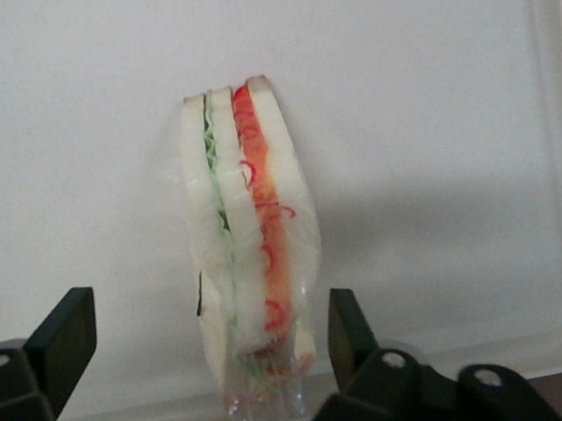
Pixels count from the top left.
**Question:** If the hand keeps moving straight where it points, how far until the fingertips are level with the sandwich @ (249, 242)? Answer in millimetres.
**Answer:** about 30 millimetres

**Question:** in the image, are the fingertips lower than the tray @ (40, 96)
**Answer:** yes

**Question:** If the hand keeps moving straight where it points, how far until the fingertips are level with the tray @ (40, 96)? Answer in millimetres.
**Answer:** about 101 millimetres

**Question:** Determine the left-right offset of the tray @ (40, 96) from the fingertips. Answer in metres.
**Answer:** left 0.099 metres

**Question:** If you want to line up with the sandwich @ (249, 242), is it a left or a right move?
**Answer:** right

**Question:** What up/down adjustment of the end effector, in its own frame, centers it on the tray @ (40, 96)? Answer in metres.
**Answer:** up 0.066 metres

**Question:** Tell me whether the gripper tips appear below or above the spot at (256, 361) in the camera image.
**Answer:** above

